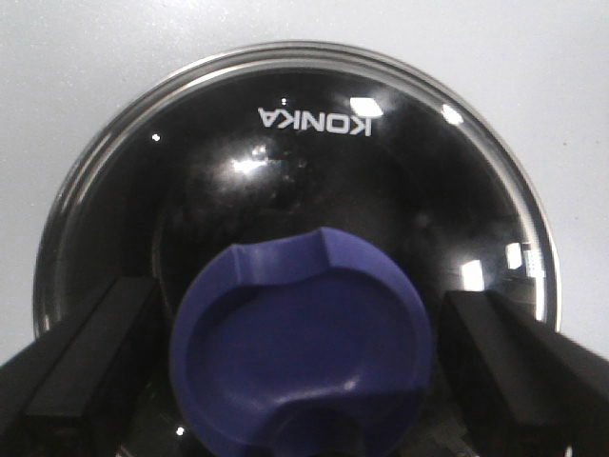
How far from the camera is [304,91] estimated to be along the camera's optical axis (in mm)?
142

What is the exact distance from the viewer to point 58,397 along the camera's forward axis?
0.077m

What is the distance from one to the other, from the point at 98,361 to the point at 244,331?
1.36 inches

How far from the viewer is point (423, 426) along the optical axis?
0.160 metres

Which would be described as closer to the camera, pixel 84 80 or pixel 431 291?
pixel 431 291

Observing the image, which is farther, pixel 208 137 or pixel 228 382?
pixel 208 137

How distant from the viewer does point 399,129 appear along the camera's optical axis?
0.475ft

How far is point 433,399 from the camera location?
0.516 ft

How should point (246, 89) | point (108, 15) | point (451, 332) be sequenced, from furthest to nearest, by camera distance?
1. point (108, 15)
2. point (246, 89)
3. point (451, 332)

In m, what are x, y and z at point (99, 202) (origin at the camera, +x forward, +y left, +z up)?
(0.159, 0.070, 0.002)

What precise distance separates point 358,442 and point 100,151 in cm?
12.0

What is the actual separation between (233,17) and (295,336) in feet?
0.604

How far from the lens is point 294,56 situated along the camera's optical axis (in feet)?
0.470

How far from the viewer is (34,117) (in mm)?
242

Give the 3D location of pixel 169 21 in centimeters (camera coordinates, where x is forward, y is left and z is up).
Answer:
(24.1, 6.9, 9.5)

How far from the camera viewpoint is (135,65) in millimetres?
241

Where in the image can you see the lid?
(296, 229)
